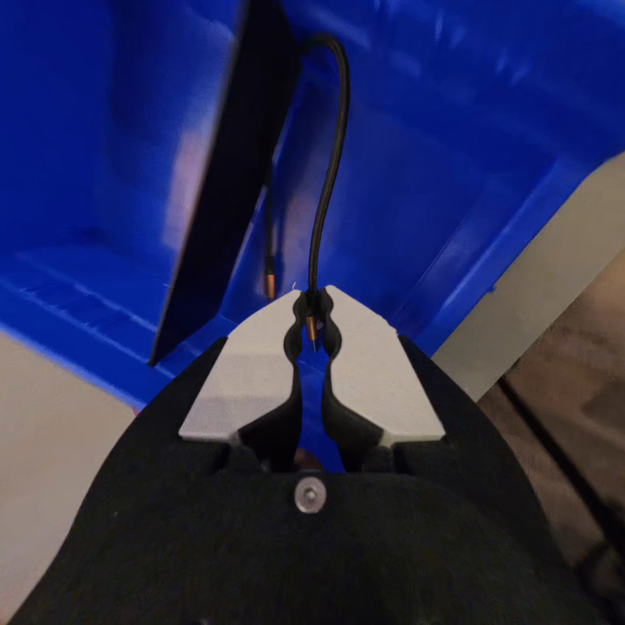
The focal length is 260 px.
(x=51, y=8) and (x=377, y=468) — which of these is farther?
(x=51, y=8)

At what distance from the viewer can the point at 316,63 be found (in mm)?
145

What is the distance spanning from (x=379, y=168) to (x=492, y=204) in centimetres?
7.0

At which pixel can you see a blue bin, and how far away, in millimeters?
[439, 135], 148 millimeters

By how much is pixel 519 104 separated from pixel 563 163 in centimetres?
3.5

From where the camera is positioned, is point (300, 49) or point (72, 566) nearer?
point (72, 566)

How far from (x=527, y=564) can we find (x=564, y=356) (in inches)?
45.36

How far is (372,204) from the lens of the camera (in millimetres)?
177

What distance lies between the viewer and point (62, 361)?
0.149 m

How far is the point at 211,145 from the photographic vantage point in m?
0.113

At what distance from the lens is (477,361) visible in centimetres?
20.4

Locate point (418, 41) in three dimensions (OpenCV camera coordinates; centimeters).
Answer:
(3.9, -10.1, 9.7)

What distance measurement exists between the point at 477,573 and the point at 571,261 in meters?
0.203

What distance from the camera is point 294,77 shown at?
0.493 feet

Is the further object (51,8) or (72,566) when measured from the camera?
(51,8)

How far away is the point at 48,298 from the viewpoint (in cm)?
17.3

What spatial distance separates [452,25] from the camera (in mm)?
86

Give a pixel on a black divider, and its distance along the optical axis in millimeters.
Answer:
(230,189), 146 millimeters

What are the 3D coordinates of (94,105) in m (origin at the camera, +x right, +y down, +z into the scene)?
(-0.153, -0.145, 0.184)

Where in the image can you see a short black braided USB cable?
[333,175]
